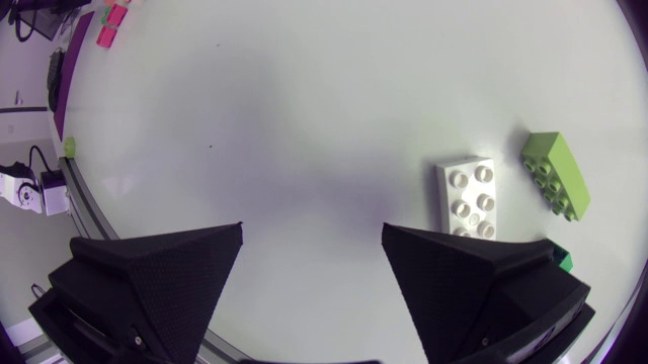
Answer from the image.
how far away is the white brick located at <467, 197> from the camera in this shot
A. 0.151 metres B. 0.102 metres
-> B
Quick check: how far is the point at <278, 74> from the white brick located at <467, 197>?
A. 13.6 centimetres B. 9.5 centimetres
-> A
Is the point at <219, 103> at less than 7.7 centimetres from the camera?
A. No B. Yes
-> A
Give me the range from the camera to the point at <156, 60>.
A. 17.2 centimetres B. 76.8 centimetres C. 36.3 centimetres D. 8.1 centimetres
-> A
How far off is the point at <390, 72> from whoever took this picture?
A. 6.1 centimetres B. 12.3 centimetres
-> B
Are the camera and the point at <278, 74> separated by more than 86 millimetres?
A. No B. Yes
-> B
